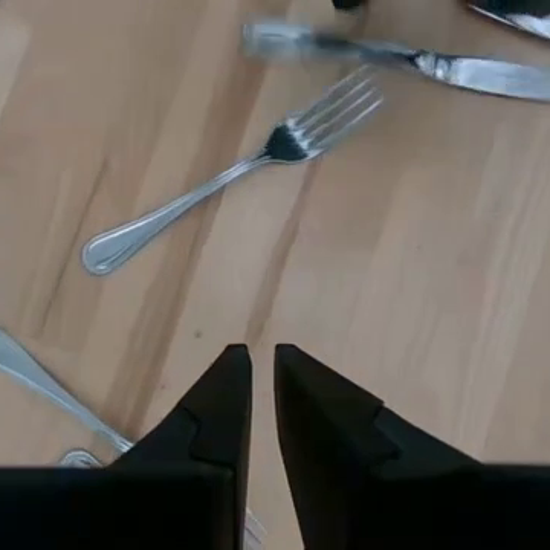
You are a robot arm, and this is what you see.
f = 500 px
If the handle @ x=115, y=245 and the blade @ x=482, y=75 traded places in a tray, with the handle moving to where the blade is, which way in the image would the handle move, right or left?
right
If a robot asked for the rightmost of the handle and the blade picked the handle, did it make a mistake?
yes
